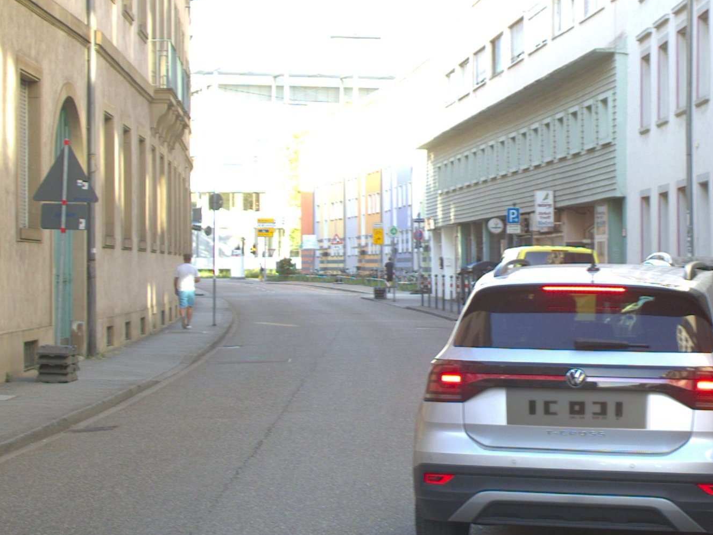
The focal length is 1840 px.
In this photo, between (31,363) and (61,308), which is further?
(61,308)

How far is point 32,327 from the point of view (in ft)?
78.1

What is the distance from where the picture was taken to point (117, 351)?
2764cm

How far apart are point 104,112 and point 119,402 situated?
32.8 ft

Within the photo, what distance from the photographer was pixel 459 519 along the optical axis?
29.1 feet

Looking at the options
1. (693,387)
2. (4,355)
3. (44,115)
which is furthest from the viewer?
(44,115)

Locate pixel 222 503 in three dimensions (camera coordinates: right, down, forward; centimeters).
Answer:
(-83, 146, 1150)

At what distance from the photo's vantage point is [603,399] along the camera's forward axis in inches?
347

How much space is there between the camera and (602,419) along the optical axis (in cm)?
865

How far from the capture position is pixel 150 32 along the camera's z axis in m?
35.2

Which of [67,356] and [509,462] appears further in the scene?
[67,356]

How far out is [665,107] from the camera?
41.0 meters

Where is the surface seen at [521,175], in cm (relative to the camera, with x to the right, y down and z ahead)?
(530, -294, 5912)

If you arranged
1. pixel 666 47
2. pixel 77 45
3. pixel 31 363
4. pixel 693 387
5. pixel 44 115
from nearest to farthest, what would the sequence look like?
pixel 693 387
pixel 31 363
pixel 44 115
pixel 77 45
pixel 666 47

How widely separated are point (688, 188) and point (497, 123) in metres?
26.7

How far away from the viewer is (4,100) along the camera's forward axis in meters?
22.5

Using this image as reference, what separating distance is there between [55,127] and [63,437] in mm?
9937

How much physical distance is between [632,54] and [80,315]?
741 inches

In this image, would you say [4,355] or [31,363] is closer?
[4,355]

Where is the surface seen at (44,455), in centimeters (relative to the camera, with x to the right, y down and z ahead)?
(-247, 148, 1466)

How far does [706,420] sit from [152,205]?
27452 mm

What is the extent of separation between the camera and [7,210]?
22492mm

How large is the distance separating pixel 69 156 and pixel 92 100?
188 inches
